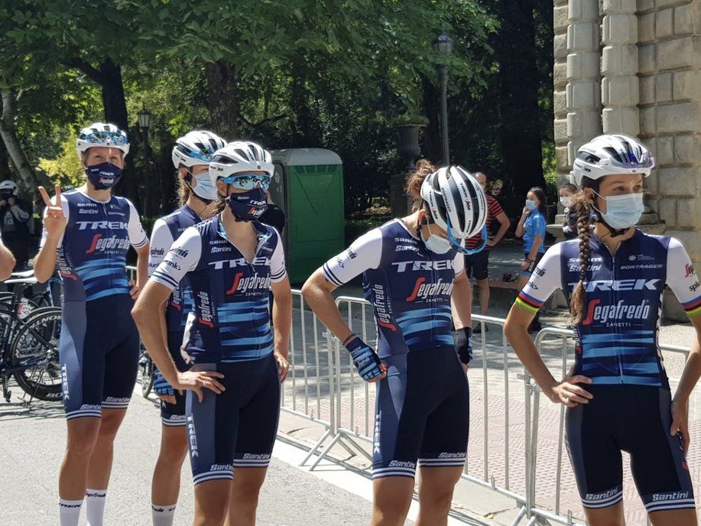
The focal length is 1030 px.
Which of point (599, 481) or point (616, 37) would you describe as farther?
point (616, 37)

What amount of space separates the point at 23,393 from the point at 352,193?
87.5 feet

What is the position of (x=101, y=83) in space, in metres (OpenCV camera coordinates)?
(-5.50, -3.96, 22.69)

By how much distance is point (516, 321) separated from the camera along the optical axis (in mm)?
4348

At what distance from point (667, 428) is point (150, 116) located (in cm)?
3203

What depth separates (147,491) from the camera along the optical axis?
22.3 feet

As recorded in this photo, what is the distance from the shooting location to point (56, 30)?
1616 centimetres

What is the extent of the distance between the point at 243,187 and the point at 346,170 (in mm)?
31403

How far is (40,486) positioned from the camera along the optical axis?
22.8 feet

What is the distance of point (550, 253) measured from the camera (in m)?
4.22

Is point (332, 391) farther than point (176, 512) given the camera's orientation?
Yes

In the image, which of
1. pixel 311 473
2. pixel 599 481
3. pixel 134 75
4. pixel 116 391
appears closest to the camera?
pixel 599 481

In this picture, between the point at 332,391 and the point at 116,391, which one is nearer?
the point at 116,391

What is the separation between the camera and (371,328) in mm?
13243

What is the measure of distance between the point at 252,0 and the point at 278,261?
11659mm

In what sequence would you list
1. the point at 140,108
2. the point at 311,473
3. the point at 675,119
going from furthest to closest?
the point at 140,108 → the point at 675,119 → the point at 311,473

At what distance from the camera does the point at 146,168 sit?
36791 millimetres

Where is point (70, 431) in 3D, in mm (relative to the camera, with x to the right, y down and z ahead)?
(-1483, 893, 5443)

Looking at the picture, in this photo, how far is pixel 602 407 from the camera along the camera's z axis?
4.03 metres

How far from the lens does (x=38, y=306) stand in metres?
11.2

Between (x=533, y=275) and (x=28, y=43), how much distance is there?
14.2 metres

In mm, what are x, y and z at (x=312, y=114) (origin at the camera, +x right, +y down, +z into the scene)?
(-1304, -5067, 35168)

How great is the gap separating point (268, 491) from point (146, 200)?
108ft
